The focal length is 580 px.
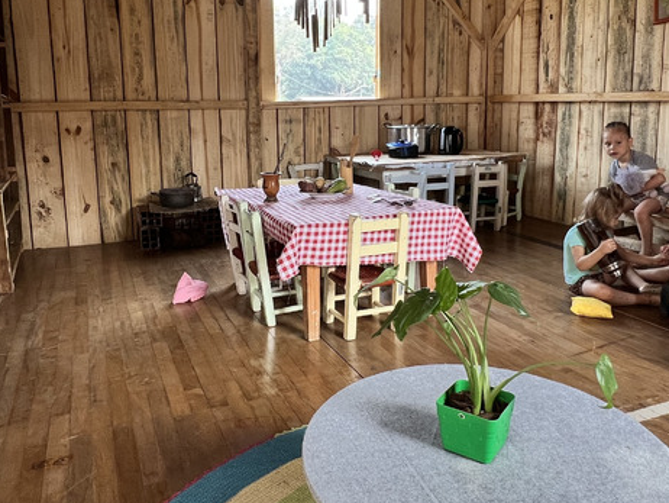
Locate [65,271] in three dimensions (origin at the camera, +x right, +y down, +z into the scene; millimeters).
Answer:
(-2003, 118, 4427)

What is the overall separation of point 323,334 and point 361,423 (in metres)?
1.71

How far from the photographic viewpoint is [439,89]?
635cm

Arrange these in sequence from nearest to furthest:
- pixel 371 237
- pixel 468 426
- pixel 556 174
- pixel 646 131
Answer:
pixel 468 426 → pixel 371 237 → pixel 646 131 → pixel 556 174

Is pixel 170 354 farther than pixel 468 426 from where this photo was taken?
Yes

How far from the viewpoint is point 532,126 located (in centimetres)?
598

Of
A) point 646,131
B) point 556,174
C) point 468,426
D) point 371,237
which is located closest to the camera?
point 468,426

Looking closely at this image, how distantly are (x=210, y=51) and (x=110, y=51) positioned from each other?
2.89 feet

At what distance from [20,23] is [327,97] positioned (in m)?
2.83

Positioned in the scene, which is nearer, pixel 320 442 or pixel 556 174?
pixel 320 442

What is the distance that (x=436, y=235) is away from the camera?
3077 millimetres

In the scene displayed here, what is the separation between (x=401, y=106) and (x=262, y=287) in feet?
12.2

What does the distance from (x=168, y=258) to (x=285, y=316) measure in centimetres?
174

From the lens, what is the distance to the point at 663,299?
3.28m

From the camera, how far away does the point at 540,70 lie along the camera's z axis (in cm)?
575

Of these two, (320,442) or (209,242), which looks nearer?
(320,442)

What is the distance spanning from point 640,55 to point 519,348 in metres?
3.17

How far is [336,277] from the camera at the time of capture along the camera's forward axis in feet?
10.4

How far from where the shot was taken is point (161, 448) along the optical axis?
2.18 metres

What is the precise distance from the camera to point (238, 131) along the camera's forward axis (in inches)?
220

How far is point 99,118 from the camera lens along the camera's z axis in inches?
200

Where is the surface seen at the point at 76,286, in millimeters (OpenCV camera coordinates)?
(-1768, 207, 4073)

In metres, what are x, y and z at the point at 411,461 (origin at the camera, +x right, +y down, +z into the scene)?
(0.17, 0.45, 1.33)
